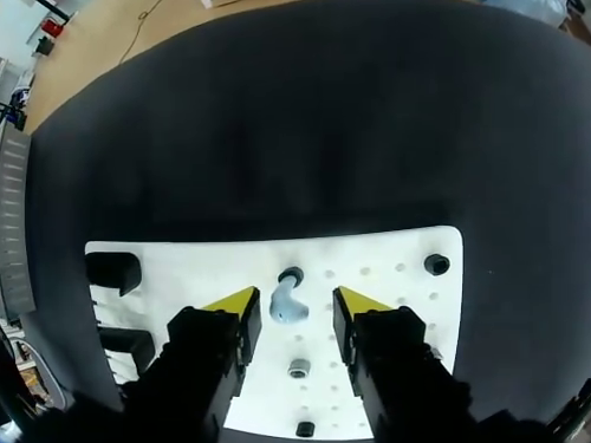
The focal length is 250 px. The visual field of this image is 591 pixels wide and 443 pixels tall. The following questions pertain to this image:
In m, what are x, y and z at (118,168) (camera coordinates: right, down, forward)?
(-0.154, -0.042, 0.174)

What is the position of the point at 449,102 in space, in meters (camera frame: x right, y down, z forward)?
(0.099, -0.075, 0.125)

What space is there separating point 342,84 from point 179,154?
0.398 feet

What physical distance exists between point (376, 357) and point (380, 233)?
7.7cm

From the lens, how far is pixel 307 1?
0.144 meters

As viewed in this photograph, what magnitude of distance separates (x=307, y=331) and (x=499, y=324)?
13.2cm

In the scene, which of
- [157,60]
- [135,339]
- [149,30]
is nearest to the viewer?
[135,339]

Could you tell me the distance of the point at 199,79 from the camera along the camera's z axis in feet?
0.522

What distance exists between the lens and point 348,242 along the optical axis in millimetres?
133

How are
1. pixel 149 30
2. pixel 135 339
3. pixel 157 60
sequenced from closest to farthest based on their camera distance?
1. pixel 135 339
2. pixel 157 60
3. pixel 149 30

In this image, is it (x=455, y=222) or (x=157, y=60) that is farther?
(x=157, y=60)

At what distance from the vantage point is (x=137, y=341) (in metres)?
0.142

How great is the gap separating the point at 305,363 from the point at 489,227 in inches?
5.53

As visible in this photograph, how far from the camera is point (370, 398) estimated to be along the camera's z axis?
0.191 feet

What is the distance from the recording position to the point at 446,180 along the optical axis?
0.416 feet

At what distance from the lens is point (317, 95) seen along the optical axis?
0.142 metres

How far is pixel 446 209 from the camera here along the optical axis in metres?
0.127

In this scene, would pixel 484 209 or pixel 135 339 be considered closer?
pixel 484 209

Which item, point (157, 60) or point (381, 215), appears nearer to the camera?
point (381, 215)

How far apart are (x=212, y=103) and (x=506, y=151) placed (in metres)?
0.207

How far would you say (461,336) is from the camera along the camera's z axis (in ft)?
0.407

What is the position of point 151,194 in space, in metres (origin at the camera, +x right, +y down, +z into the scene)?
(-0.108, -0.018, 0.165)

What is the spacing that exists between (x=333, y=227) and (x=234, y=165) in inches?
2.83
